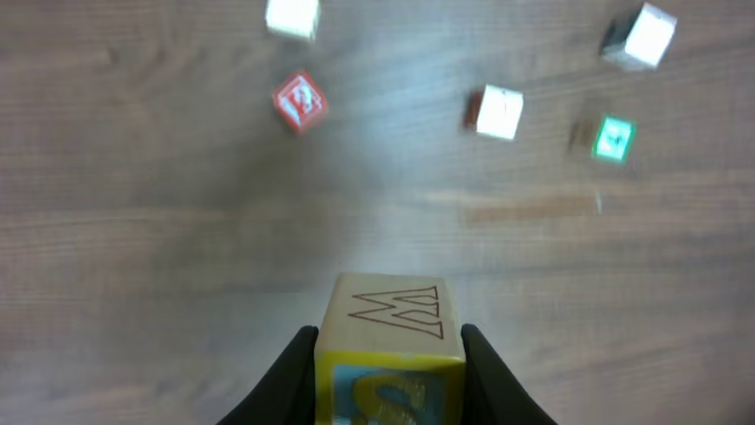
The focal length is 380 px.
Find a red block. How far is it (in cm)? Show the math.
Position in the image: (297, 99)
Edge pixels: (285, 84), (315, 120)
Size in the image = sqrt((315 - 285)^2 + (120 - 84)^2) = 47 px
True size: about 3.2 cm
Depth = focal length * true size / size in the image = 380 * 3.2 / 47 = 25.9 cm
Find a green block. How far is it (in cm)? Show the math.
Position in the image: (612, 137)
Edge pixels: (608, 160), (619, 118)
Size in the image = sqrt((619 - 608)^2 + (160 - 118)^2) = 43 px
True size: about 3.3 cm
Depth = focal length * true size / size in the image = 380 * 3.3 / 43 = 29.2 cm
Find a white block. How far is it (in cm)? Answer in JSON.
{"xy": [501, 112], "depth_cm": 28.4}
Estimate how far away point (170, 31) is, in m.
0.281
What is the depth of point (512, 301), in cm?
35.5
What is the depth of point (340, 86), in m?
0.299
